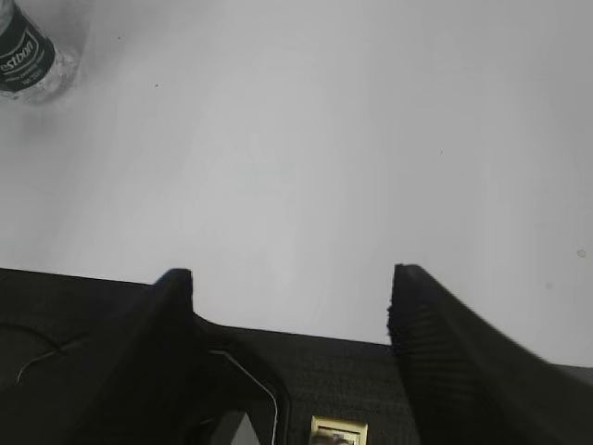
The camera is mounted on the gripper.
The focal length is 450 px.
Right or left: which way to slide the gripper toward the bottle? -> left
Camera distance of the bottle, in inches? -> 13.2
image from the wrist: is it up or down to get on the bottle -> up
